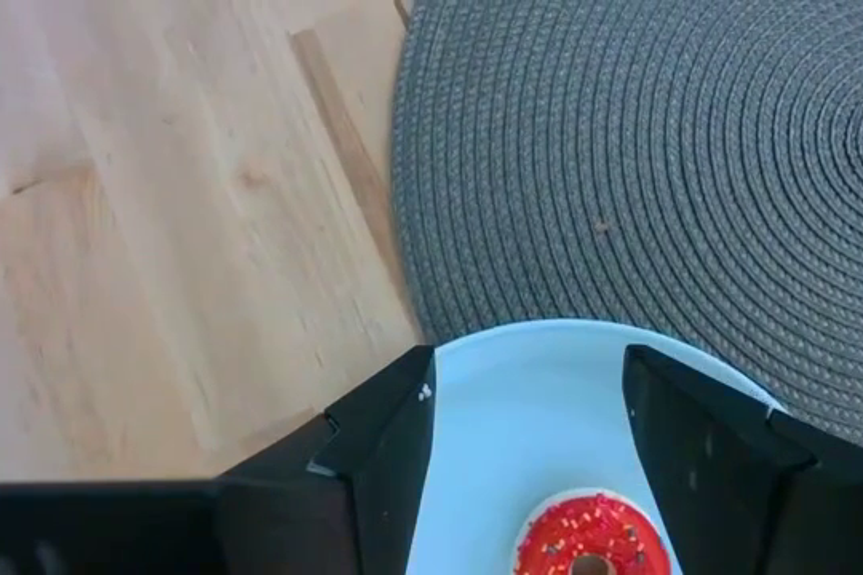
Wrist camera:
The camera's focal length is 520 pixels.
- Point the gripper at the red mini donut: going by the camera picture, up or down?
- Down
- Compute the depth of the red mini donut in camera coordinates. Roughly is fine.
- 16 cm
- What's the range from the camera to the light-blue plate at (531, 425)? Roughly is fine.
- 18 cm
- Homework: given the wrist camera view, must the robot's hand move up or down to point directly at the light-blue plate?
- Down
